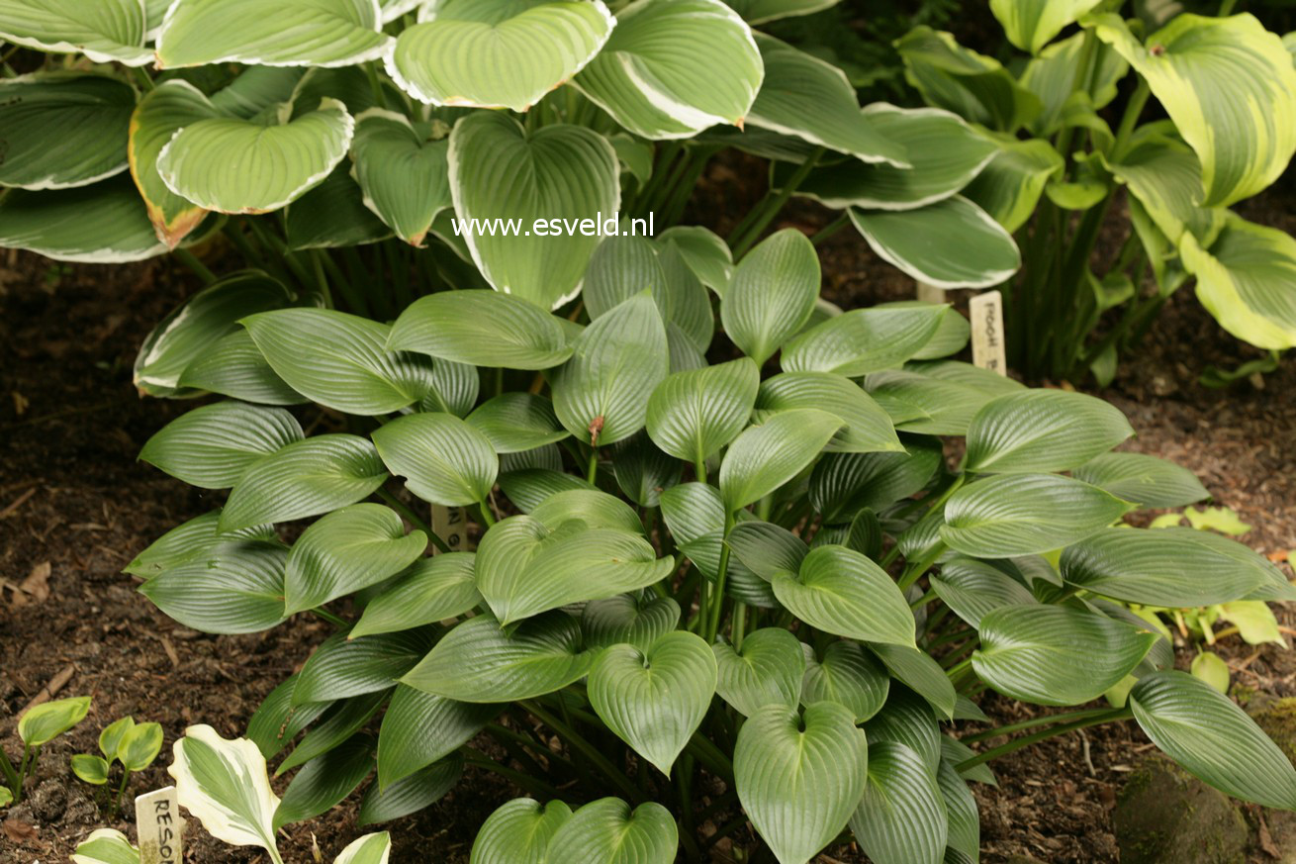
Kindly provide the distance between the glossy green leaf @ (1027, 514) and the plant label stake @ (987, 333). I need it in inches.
17.0

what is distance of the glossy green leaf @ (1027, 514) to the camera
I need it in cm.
108.2

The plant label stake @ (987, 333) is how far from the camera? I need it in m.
1.487

